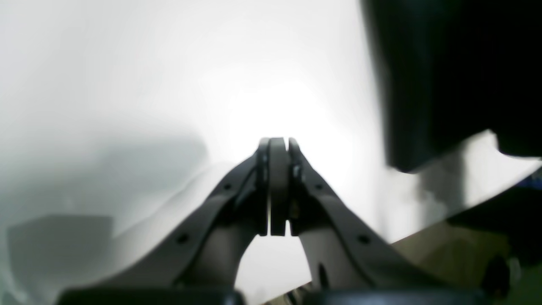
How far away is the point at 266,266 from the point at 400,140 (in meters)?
0.182

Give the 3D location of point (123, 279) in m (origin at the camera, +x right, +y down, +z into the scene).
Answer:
(-0.034, 0.028, 0.051)

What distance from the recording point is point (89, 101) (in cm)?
13.2

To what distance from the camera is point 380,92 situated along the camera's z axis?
229 millimetres

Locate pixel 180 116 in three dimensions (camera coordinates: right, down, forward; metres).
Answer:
(-0.063, -0.025, 0.152)

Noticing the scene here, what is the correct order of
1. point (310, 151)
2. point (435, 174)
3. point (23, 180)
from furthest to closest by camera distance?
point (435, 174), point (310, 151), point (23, 180)

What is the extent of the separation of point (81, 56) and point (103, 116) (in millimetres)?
34

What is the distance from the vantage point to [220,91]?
0.162 metres

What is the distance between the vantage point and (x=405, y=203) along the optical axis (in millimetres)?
258

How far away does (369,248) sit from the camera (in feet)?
0.197

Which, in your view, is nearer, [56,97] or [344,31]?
[56,97]

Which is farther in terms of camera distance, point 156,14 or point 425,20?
point 425,20

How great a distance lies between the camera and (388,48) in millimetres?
228

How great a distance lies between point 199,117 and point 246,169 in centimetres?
8.1

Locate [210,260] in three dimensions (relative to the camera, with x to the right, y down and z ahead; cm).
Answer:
(-1.8, 3.0, 6.5)

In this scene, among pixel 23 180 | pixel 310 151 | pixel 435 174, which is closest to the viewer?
pixel 23 180

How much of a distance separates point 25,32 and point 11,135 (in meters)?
0.055

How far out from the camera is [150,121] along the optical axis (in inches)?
5.73

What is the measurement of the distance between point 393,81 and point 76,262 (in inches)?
11.77

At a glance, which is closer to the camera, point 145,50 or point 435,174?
point 145,50

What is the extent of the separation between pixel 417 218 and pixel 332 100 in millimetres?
181

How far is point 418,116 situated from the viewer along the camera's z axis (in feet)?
0.771

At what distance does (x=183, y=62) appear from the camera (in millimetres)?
151
